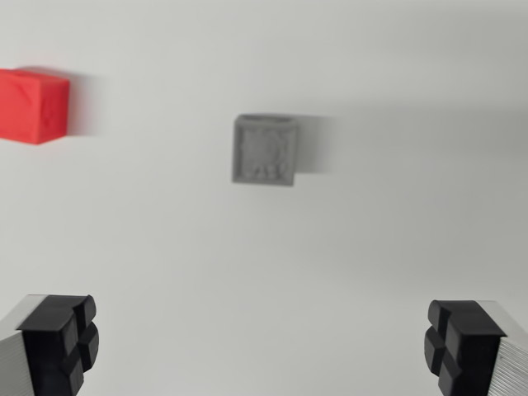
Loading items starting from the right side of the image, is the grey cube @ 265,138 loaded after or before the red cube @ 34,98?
before
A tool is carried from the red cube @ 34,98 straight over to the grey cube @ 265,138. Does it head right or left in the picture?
right
